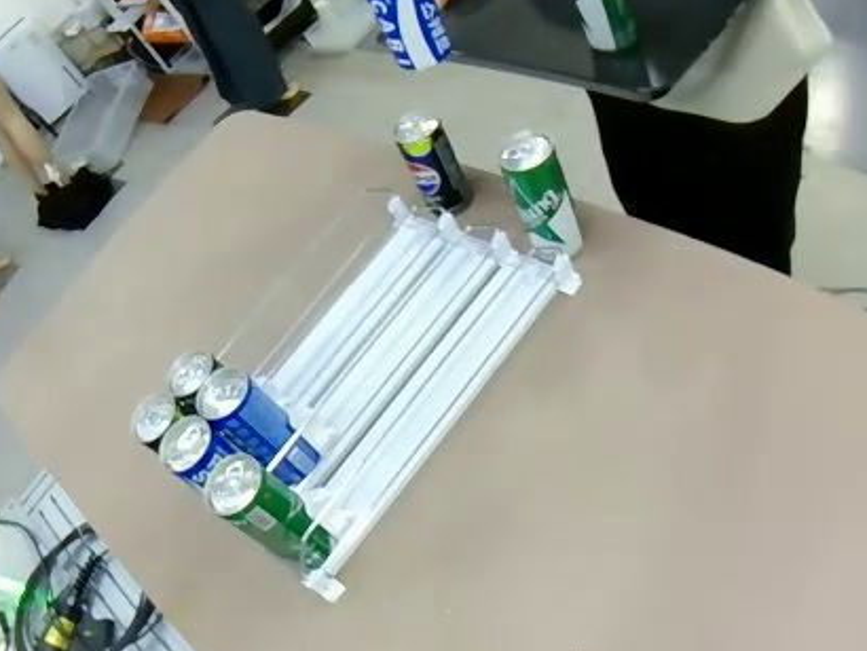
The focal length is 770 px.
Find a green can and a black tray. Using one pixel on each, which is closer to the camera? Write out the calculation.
Green can: pixel (246, 495), depth: about 57.3 cm
Black tray: pixel (519, 24), depth: about 75.7 cm
Compare the depths: 57.3 < 75.7
Closer to the camera: green can
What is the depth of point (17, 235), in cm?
328.4
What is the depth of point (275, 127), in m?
1.073
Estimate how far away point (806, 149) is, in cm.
168.2
